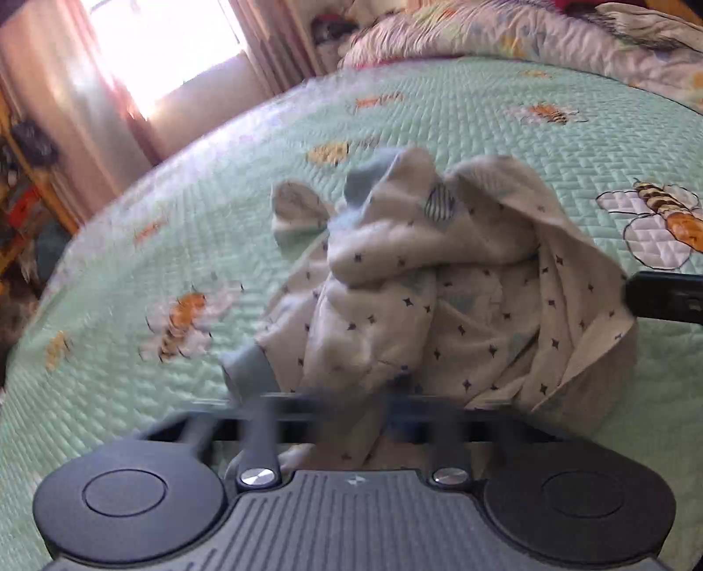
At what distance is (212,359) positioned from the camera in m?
0.255

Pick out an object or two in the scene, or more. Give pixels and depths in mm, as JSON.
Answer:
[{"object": "crumpled white garment", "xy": [443, 298], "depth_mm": 149}, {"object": "green bee-print quilt", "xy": [548, 145], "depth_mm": 320}]

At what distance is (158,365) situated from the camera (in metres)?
0.273

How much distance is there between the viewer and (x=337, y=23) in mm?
1662

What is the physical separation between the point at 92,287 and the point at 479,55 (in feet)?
4.137

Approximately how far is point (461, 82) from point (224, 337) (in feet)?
2.390

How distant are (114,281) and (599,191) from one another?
27.96 inches

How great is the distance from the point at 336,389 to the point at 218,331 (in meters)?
0.181

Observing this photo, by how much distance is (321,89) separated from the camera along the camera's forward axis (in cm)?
105.8

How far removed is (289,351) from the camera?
7.02 inches

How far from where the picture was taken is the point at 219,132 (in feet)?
3.860

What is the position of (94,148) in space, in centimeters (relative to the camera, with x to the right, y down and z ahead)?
(-166.7, -99.3, 141.6)

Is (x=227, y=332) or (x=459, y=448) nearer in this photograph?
(x=459, y=448)

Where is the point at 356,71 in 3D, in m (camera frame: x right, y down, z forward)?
(0.007, -1.011, 1.171)

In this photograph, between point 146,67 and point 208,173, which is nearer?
point 208,173

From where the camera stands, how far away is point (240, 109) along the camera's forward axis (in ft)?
6.401

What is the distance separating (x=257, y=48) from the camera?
5.612 ft

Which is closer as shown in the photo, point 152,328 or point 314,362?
point 314,362
